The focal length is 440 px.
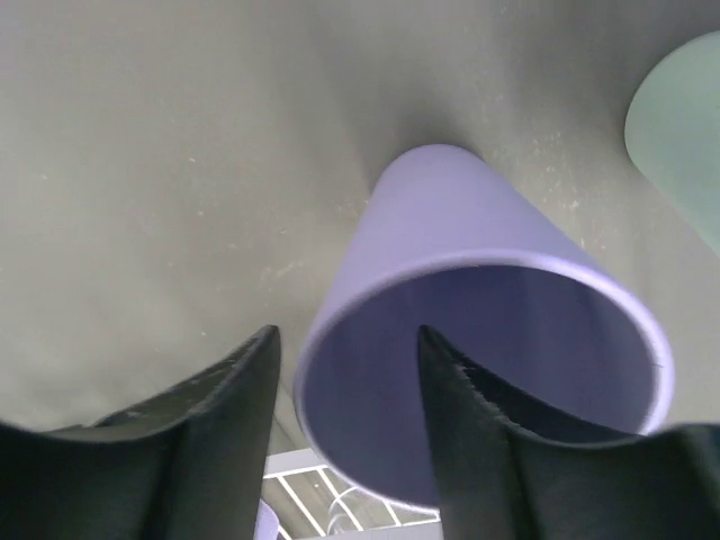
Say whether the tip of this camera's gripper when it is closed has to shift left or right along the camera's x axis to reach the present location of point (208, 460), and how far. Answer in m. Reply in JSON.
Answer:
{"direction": "left", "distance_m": 0.022}

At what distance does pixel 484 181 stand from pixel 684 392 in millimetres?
217

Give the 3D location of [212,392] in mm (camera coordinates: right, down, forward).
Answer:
(-29, 24, 87)

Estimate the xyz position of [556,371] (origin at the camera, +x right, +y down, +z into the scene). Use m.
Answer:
(0.061, 0.031, 0.137)

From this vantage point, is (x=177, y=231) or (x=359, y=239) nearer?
(x=359, y=239)

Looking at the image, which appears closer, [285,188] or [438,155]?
[438,155]

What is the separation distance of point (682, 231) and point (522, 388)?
13.1 cm

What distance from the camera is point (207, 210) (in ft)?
0.724

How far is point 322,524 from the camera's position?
363 millimetres

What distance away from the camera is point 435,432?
0.373 ft

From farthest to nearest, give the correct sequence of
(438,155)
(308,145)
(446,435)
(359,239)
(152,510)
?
(308,145), (438,155), (359,239), (446,435), (152,510)

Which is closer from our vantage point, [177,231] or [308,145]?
[308,145]

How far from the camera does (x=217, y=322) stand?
25.8 centimetres

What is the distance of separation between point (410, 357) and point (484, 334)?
0.030 metres

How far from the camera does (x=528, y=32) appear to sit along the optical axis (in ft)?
0.558

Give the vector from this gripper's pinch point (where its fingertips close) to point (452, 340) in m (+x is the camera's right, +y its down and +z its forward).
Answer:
(0.041, 0.006, 0.026)

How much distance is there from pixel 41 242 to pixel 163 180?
8.7cm

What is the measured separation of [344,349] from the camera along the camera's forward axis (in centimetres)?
14.5

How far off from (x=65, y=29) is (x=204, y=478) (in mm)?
200

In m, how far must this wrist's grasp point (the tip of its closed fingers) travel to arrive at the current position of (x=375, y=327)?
0.024

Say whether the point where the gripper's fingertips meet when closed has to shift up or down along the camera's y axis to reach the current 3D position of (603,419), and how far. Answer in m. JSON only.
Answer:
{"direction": "down", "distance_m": 0.018}

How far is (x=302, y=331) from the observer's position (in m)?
0.257

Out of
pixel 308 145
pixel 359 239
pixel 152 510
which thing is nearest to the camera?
pixel 152 510

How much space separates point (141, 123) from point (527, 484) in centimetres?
21.1

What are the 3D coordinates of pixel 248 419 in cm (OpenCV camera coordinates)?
(-2.5, 3.3, 9.9)

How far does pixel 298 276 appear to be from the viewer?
0.237m

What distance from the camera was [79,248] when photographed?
23.8 centimetres
